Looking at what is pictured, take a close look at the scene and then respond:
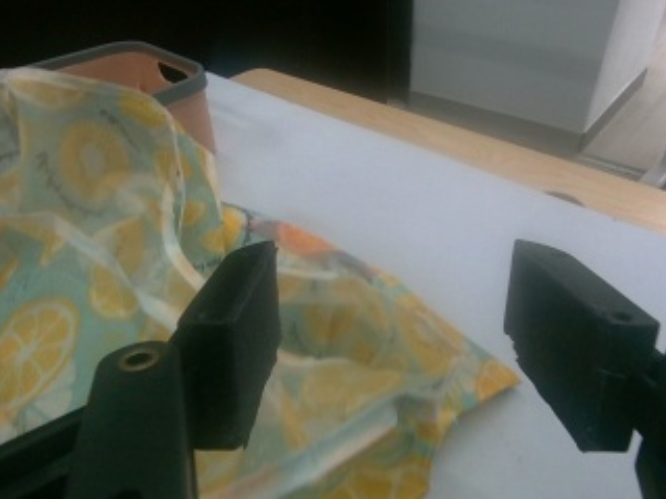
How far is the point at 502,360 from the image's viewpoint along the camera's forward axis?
0.872ft

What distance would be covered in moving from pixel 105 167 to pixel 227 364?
0.877ft

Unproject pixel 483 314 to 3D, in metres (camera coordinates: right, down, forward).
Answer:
(0.100, 0.043, 0.294)

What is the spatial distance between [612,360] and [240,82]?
0.711 meters

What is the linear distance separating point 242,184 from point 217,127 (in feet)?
0.434

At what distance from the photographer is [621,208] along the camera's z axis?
397 millimetres

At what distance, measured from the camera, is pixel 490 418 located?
0.792 feet

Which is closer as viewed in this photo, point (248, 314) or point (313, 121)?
point (248, 314)

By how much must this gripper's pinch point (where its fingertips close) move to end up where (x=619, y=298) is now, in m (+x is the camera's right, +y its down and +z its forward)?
(0.034, 0.002, -0.039)

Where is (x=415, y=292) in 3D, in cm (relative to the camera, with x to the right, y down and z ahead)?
(5.8, 3.0, 31.5)

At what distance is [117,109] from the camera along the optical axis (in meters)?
0.295

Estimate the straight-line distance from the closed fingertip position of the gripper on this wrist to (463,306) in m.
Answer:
0.206

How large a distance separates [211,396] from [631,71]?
2322 mm

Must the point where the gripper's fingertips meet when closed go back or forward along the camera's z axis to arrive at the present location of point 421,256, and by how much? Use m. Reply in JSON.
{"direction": "forward", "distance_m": 0.234}

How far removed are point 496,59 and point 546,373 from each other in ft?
6.100

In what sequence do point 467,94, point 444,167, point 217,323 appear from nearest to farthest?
point 217,323 < point 444,167 < point 467,94

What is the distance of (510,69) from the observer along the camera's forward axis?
5.473ft

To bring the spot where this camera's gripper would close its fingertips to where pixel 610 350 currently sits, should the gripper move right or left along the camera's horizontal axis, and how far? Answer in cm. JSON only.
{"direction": "right", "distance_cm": 2.8}

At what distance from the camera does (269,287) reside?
92 mm

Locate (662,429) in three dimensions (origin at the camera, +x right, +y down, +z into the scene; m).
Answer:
(0.046, 0.025, 0.060)

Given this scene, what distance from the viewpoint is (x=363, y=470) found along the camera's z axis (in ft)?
0.731

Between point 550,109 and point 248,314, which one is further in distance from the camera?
point 550,109

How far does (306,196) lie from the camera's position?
1.392 feet

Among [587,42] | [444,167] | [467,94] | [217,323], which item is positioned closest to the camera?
[217,323]

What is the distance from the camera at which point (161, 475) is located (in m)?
0.048

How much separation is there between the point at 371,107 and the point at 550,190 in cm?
26.8

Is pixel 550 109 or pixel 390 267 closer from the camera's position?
pixel 390 267
